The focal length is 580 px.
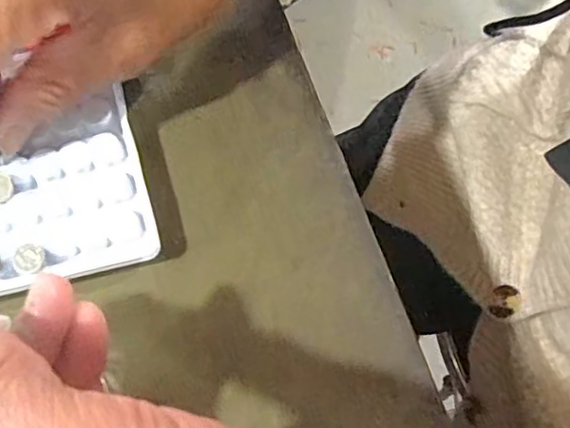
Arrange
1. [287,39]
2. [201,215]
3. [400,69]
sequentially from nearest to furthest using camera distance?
[201,215], [287,39], [400,69]

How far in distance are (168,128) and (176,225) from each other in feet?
0.137

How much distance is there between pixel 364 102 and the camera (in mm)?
1106

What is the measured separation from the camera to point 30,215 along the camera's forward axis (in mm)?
210

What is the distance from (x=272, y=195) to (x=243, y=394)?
7.6cm

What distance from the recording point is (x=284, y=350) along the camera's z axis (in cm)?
20.6

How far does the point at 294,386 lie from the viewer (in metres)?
0.201

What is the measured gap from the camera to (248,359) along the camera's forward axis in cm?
20.4

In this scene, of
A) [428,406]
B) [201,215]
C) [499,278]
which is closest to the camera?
[428,406]

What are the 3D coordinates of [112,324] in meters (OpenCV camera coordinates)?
(-0.064, 0.041, 0.205)

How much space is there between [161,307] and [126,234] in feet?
0.099

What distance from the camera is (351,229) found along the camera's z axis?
0.728 feet

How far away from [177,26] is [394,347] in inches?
5.29

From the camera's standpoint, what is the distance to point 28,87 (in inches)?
7.67

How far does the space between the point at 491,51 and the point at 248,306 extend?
28.0cm

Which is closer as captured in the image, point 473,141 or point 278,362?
point 278,362

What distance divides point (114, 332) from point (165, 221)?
4.6 cm

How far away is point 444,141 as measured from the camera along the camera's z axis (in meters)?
0.404

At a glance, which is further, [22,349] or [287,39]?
[287,39]

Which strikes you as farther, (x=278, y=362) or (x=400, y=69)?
(x=400, y=69)

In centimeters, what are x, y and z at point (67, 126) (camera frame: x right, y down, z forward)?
(-8.4, -3.3, 22.1)

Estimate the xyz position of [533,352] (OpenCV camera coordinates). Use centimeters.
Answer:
(14.3, 8.1, 34.1)

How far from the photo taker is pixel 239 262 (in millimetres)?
215
